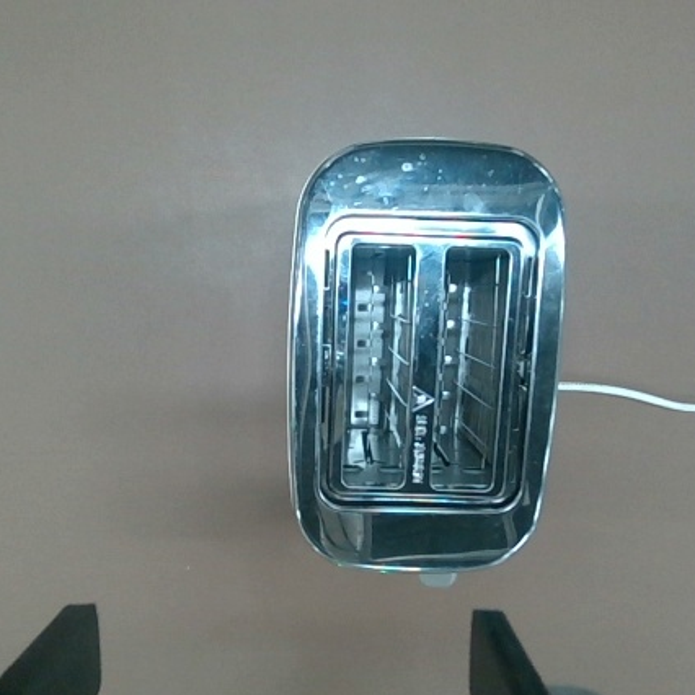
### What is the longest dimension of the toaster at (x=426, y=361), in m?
That's around 0.245 m.

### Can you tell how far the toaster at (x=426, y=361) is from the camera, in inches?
Depth: 14.1 in.

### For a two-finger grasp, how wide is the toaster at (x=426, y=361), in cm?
Somewhere near 15.3 cm.

